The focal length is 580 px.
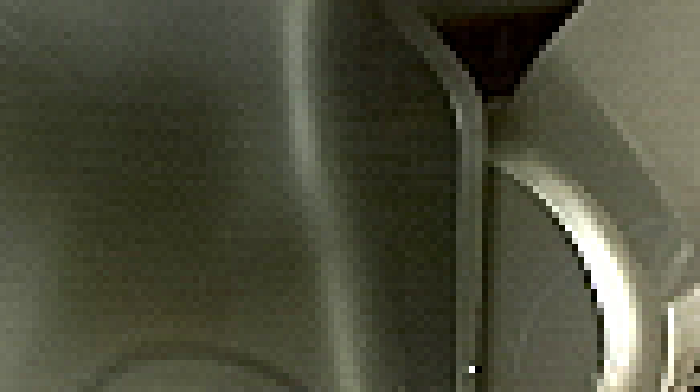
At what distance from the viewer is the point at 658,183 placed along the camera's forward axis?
0.150m

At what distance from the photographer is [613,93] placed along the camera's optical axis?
6.04 inches

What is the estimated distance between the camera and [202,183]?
0.173 meters

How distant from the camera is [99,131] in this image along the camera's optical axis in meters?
0.155

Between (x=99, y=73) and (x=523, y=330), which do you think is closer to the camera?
(x=99, y=73)

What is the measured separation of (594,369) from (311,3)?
0.456ft

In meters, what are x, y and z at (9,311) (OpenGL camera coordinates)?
(-0.090, -0.031, -0.149)

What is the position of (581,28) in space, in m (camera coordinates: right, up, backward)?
(0.061, 0.043, -0.155)

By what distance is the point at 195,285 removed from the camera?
0.177m

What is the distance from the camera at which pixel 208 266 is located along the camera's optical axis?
0.586 ft

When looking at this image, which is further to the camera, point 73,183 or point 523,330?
point 523,330

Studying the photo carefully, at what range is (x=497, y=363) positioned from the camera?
8.08 inches

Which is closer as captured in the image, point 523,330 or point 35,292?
point 35,292

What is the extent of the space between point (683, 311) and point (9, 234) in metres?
0.181

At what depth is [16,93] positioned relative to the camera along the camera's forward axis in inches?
5.62

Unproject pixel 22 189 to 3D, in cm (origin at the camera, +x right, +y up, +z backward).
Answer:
(-8.4, 0.2, -14.7)

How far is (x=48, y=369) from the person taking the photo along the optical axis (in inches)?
6.15

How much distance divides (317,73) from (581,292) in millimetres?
103

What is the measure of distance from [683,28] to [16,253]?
174mm

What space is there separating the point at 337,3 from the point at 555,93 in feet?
0.227
